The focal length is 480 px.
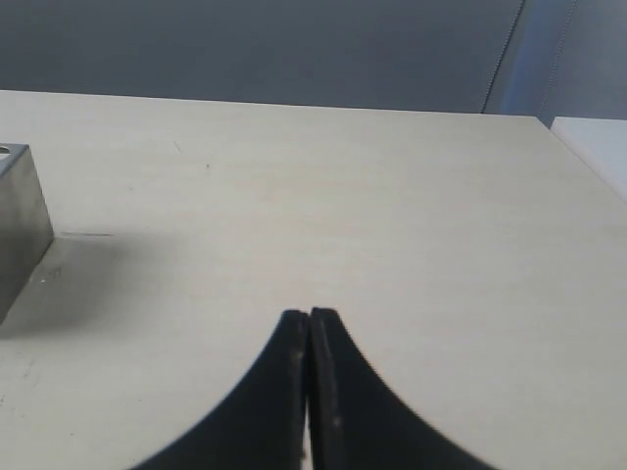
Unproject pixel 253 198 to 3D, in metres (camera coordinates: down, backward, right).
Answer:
(-0.016, -0.472, -0.058)

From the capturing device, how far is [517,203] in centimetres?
50.3

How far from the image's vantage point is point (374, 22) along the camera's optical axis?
0.832 meters

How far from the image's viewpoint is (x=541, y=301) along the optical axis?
386mm

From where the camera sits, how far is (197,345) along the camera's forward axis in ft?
1.065

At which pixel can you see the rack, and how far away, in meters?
[18,216], 0.344 meters

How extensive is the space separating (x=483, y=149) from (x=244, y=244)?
13.51 inches

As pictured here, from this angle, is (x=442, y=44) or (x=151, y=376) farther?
(x=442, y=44)

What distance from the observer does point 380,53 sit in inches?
33.89

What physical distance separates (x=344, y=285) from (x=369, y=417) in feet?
1.023

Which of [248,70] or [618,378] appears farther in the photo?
[248,70]

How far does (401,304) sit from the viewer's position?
0.371 metres

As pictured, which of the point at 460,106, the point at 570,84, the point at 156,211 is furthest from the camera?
the point at 460,106

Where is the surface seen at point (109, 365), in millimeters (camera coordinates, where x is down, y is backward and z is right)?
(95, -307, -128)

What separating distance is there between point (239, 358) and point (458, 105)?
2.417ft

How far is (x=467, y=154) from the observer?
585 mm

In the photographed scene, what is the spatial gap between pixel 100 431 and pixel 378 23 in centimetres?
75.5

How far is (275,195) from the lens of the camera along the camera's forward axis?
1.574 ft
